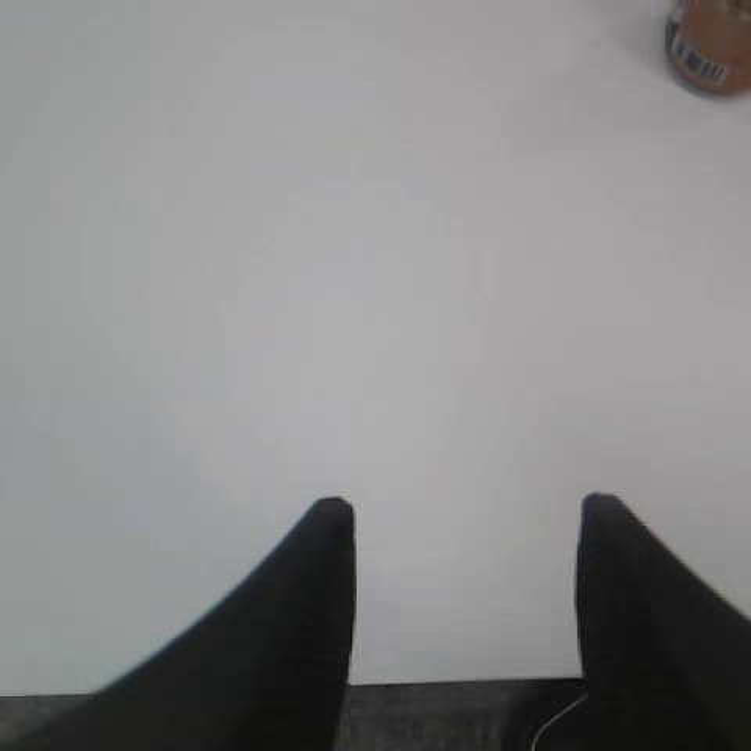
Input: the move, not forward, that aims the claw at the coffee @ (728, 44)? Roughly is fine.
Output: Right: 11 cm, up: 8 cm.
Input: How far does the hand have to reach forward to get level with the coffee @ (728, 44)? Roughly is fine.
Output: Roughly 25 cm.
